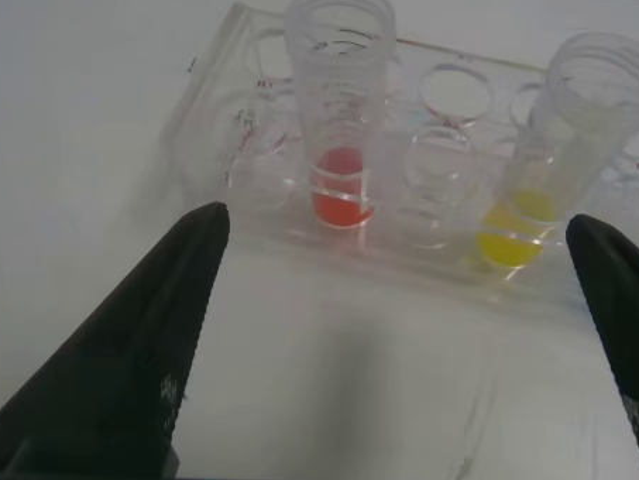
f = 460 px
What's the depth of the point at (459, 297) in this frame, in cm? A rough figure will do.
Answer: 21 cm
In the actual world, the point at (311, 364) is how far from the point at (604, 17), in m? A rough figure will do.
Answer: 0.30 m
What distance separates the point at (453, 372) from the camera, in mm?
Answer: 195 mm
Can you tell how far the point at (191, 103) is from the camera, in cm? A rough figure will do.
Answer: 27 cm
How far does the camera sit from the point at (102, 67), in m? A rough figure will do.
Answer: 0.28 m
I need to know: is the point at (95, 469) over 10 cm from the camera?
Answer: no
